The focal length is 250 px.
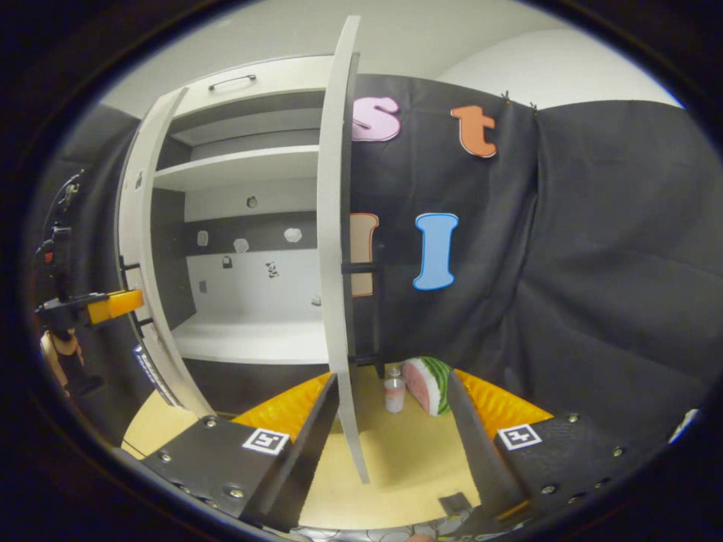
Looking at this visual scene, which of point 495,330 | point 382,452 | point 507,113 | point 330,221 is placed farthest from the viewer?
point 495,330

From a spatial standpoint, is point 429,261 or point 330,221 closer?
point 330,221

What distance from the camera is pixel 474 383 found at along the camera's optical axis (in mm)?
112

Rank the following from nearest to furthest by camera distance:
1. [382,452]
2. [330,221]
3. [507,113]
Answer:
[330,221], [382,452], [507,113]

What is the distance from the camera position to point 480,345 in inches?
38.56

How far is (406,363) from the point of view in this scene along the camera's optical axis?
84.6 cm

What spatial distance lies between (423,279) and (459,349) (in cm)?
43.0

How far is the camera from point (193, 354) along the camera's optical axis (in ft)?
1.353

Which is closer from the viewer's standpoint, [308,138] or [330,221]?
[330,221]

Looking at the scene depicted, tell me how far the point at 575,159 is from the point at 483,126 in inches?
14.56

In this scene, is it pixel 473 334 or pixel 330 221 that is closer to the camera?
pixel 330 221

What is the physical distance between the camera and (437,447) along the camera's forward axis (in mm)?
489

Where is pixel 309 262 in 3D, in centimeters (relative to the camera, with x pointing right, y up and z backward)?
(-15.2, 2.9, -69.6)

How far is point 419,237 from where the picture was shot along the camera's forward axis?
2.634ft

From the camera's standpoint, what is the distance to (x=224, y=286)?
65.9 cm

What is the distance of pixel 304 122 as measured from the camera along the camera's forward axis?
19.87 inches

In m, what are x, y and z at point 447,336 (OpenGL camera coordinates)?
(0.359, -0.316, -0.932)

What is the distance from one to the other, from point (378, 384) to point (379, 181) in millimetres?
824

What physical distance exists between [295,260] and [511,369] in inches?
45.37

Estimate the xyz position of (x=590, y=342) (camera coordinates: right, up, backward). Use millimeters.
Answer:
(713, -255, -466)

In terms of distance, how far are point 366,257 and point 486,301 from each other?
52.3 cm

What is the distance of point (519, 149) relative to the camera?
654mm

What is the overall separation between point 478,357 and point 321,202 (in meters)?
1.177
